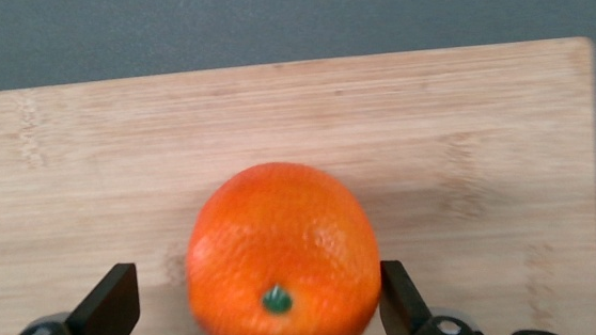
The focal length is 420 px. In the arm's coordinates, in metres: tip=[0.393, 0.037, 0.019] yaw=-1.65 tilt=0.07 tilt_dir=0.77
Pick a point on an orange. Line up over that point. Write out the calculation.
Orange: at (284, 260)
Spot straight below the gripper: (260, 288)
Offset right in the picture ~ 0.013 m
Offset up in the picture ~ 0.027 m
Picture right, in the arm's axes = (cos(yaw), sin(yaw)) = (cos(-1.65), sin(-1.65)) = (-0.079, -0.997)
Picture up, in the arm's axes = (-sin(yaw), cos(yaw)) = (0.997, -0.079)
Move = offset right * picture right + offset up * picture up = 0.013 * (-0.079, -0.997) + 0.027 * (0.997, -0.079) = (0.026, -0.015) m
Goal = tip + move = (0.393, 0.037) + (0.026, -0.015) = (0.419, 0.022) m
Distance to move = sqrt(0.026**2 + (-0.015)**2) = 0.030 m
Lined up already (within 0.02 m)? 0.030 >= 0.02, so no
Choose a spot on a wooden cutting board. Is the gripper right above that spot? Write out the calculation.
Wooden cutting board: at (465, 146)
Spot straight below the gripper: (260, 288)
Offset right in the picture ~ 0.084 m
Offset up in the picture ~ 0.054 m
Picture right, in the arm's axes = (cos(yaw), sin(yaw)) = (cos(-1.65), sin(-1.65)) = (-0.079, -0.997)
Picture up, in the arm's axes = (-sin(yaw), cos(yaw)) = (0.997, -0.079)
Move = offset right * picture right + offset up * picture up = 0.084 * (-0.079, -0.997) + 0.054 * (0.997, -0.079) = (0.047, -0.088) m
Goal = tip + move = (0.393, 0.037) + (0.047, -0.088) = (0.440, -0.051) m
Distance to move = sqrt(0.047**2 + (-0.088)**2) = 0.100 m
Lined up (within 0.02 m)? 0.100 >= 0.02, so no
